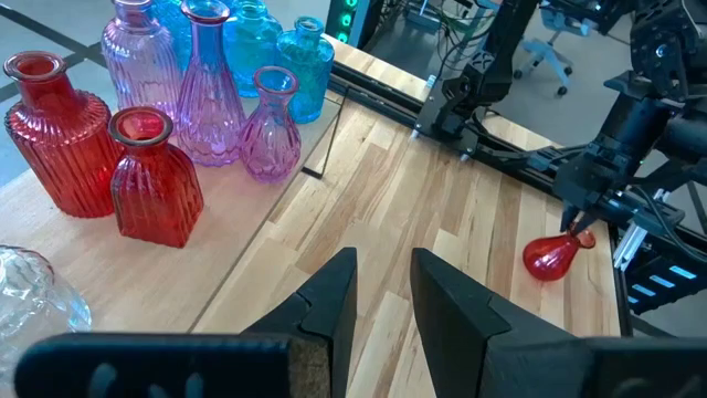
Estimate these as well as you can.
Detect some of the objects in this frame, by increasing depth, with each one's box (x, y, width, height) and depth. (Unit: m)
clear glass vase: [0, 245, 92, 152], 0.197 m
wooden board: [0, 102, 340, 230], 0.273 m
purple glass vase: [102, 0, 79, 118], 0.298 m
purple glass vase: [177, 0, 68, 166], 0.322 m
purple glass vase: [241, 66, 59, 116], 0.322 m
blue glass vase: [275, 17, 60, 107], 0.368 m
blue glass vase: [224, 0, 59, 97], 0.385 m
wooden board: [194, 42, 426, 355], 0.592 m

